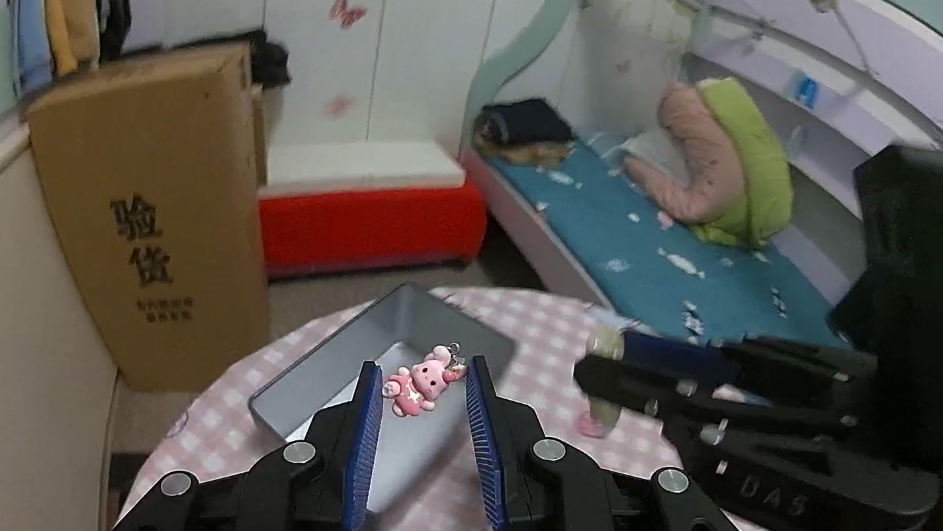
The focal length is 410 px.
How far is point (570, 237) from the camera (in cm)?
106.7
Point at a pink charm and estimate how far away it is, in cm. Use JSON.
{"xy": [414, 390], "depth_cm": 13.0}
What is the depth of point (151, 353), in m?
0.891
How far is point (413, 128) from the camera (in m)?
1.513
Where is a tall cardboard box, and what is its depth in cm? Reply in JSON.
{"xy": [142, 148], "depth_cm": 58.9}
